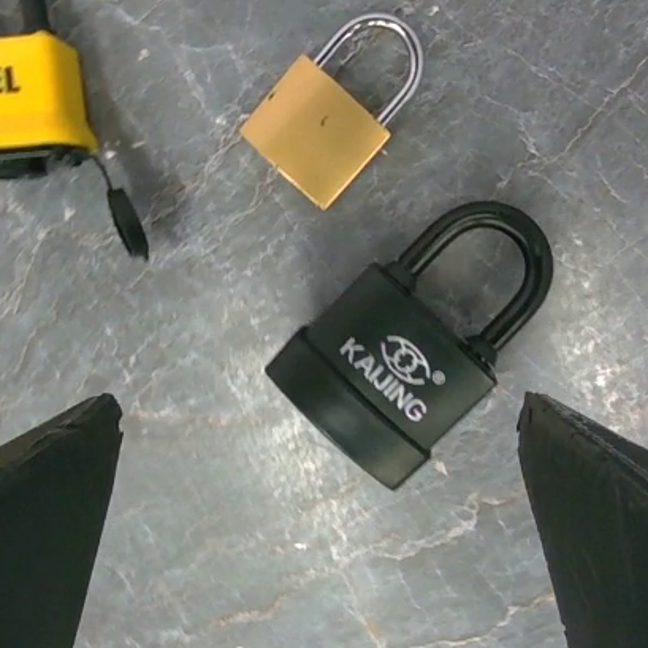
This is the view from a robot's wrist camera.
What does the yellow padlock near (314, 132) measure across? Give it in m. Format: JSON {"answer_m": 0.035}
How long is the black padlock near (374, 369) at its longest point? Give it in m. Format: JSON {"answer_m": 0.089}
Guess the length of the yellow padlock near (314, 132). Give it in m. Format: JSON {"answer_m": 0.058}
